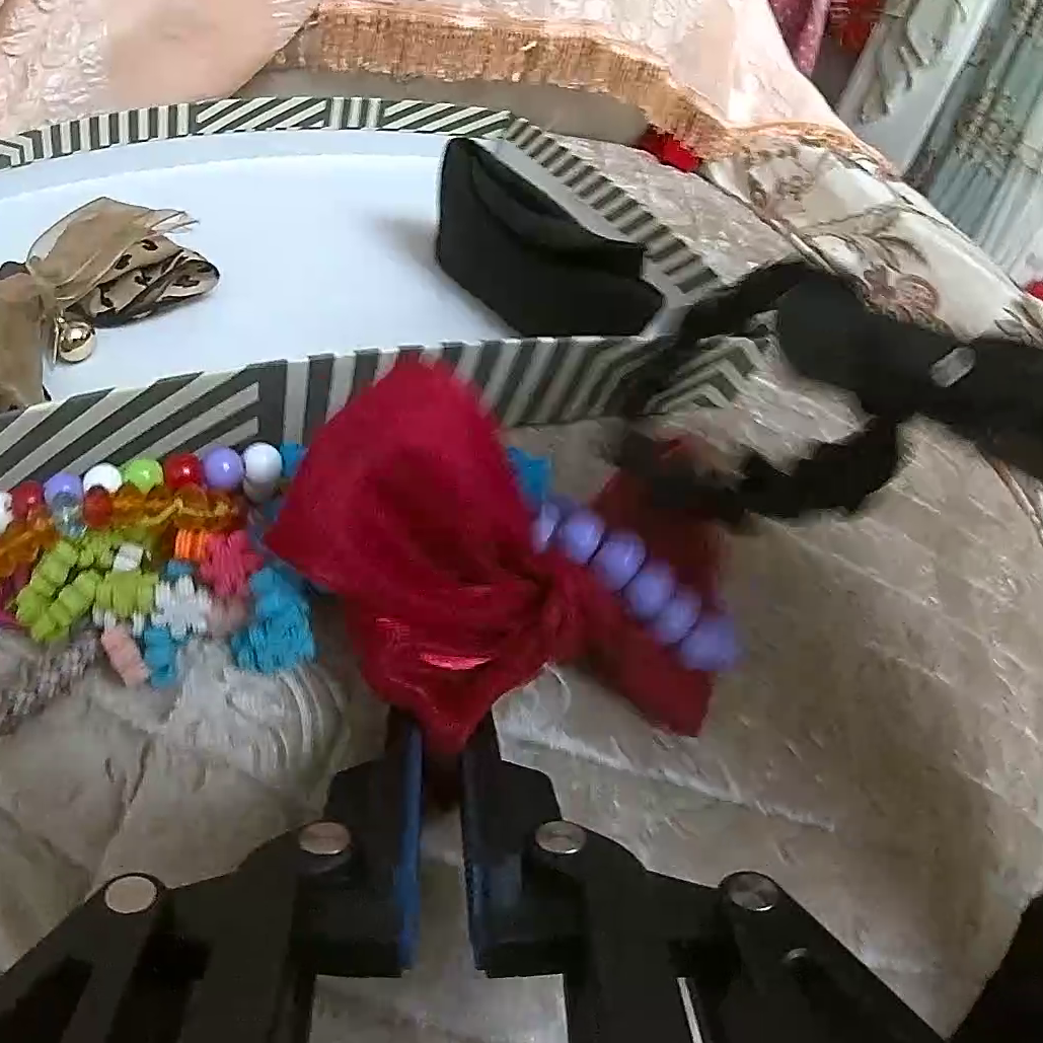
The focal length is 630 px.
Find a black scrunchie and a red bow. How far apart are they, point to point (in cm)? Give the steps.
Black scrunchie: pixel (798, 477), depth ≈ 11.4 cm
Red bow: pixel (423, 538), depth ≈ 10.8 cm
Gap across the image ≈ 7.9 cm
Depth gap = 11.4 − 10.8 = 0.6 cm
Total distance = √(gap across the image² + depth gap²) = √(7.9² + 0.6²) = 7.9 cm
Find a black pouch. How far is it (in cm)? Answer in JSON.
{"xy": [544, 254], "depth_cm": 18.8}
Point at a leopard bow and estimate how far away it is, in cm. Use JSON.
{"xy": [38, 315], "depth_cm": 14.0}
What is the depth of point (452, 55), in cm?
32.4
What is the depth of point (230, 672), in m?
0.129
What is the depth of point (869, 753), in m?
0.145
